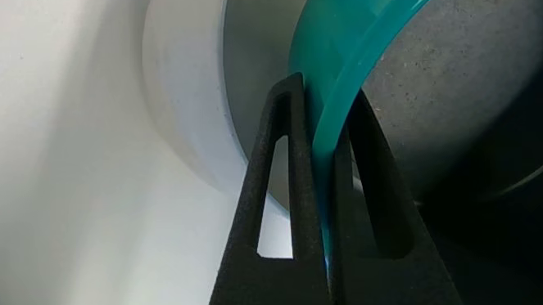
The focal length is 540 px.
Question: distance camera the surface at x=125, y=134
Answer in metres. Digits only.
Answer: 0.211

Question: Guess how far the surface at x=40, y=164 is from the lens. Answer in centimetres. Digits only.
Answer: 18.7

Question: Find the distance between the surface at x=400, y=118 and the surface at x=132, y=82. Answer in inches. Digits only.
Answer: 4.6

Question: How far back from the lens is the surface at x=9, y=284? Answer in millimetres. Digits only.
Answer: 183

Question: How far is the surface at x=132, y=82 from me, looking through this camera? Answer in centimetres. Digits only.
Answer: 21.0

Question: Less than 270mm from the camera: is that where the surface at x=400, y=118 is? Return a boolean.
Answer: true

